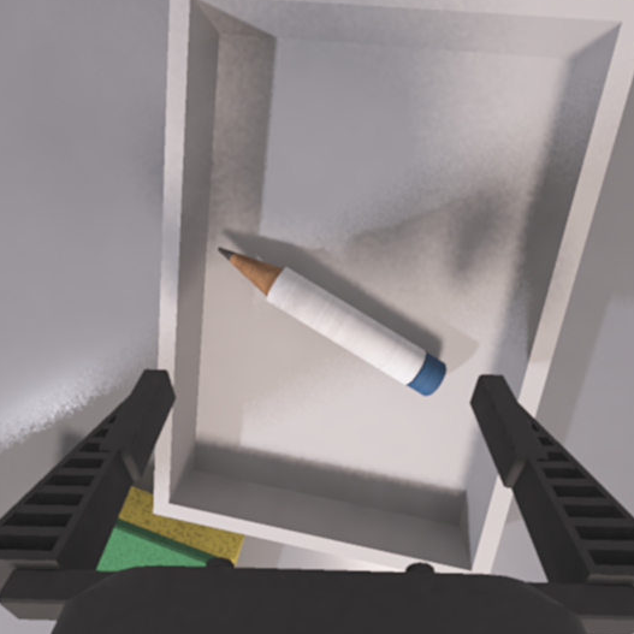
Query: Find the distance between the marker located at (343, 324) and the tray located at (391, 211). Use cm. Use a full sentence.
Result: The estimated distance from the tray located at (391, 211) to the marker located at (343, 324) is 5.3 centimetres.
Query: Who is nearer to the camera, pixel (60, 363) or the tray located at (391, 211)? Use a full sentence.
Result: When pixel (60, 363) and the tray located at (391, 211) are compared by distance to the camera, the closer is the tray located at (391, 211).
Query: Any idea how far pixel (119, 229) is from pixel (285, 21), in cm? Use a full sentence.
Result: The vector from pixel (119, 229) to pixel (285, 21) has a length of 11.6 centimetres.
Query: From where the camera is, is pixel (51, 357) the more distant one compared to the marker located at (343, 324)? Return a boolean.
Result: True
Query: Which is closer to where the photo was taken from, pixel (313, 320) or pixel (325, 412)? Use a full sentence.
Result: Checking pixel (313, 320) against pixel (325, 412), the one with less depth is pixel (313, 320).
Query: Looking at this photo, what's the depth of pixel (285, 21), in cm? Use a full sentence.
Result: From where the picture was taken, pixel (285, 21) is about 14.1 centimetres away.
